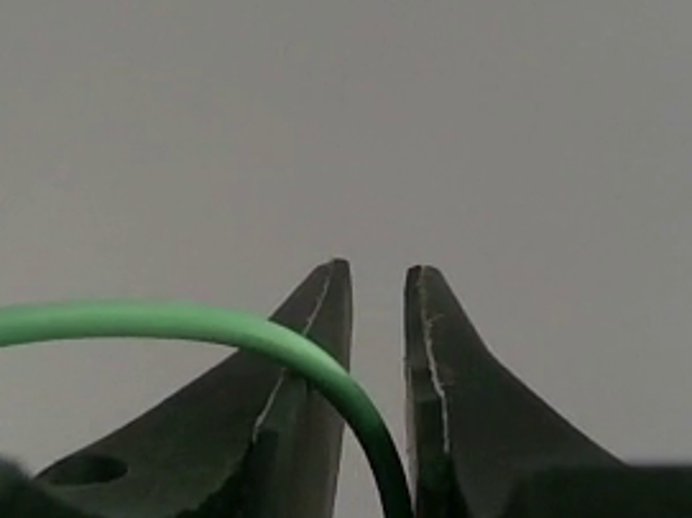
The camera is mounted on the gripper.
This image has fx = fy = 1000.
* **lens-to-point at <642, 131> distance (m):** 0.543
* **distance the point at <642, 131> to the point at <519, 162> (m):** 0.070
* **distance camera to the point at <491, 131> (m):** 0.551
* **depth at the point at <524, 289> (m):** 0.605
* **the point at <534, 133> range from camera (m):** 0.549
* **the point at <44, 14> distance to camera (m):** 0.539
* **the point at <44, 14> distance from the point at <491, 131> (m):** 0.251
